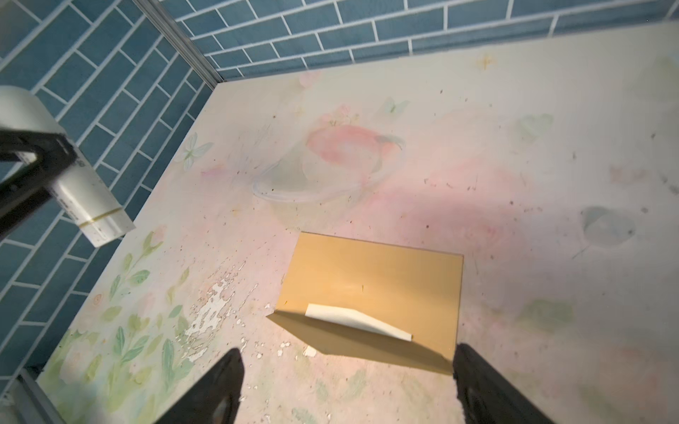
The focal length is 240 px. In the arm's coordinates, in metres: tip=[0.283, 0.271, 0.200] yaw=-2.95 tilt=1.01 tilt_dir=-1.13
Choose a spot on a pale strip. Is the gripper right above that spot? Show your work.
Pale strip: at (358, 321)
Going straight down, the gripper lands at: (409, 359)
Error right in the picture ≈ -0.054 m
Error up in the picture ≈ 0.037 m
Picture right, in the arm's axes = (cos(yaw), sin(yaw)) = (cos(-2.95), sin(-2.95)) = (-0.982, -0.190)
Picture up, in the arm's axes = (-sin(yaw), cos(yaw)) = (0.190, -0.982)
Move = error right · picture right + error up · picture up = -0.054 · (-0.982, -0.190) + 0.037 · (0.190, -0.982) = (0.060, -0.026) m
Goal = tip + move = (0.283, 0.271) + (0.060, -0.026) = (0.343, 0.245) m
Distance to move = √(0.060² + (-0.026)²) = 0.065 m
Lined up (within 0.02 m)? 0.065 ≥ 0.02, so no
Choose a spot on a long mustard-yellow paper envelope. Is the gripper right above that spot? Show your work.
Long mustard-yellow paper envelope: at (371, 278)
Going straight down, the gripper lands at: (409, 359)
Error right in the picture ≈ -0.035 m
Error up in the picture ≈ 0.081 m
Picture right, in the arm's axes = (cos(yaw), sin(yaw)) = (cos(-2.95), sin(-2.95)) = (-0.982, -0.190)
Picture up, in the arm's axes = (-sin(yaw), cos(yaw)) = (0.190, -0.982)
Move = error right · picture right + error up · picture up = -0.035 · (-0.982, -0.190) + 0.081 · (0.190, -0.982) = (0.050, -0.073) m
Goal = tip + move = (0.283, 0.271) + (0.050, -0.073) = (0.333, 0.198) m
Distance to move = √(0.050² + (-0.073)²) = 0.088 m
Lined up (within 0.02 m)? 0.088 ≥ 0.02, so no
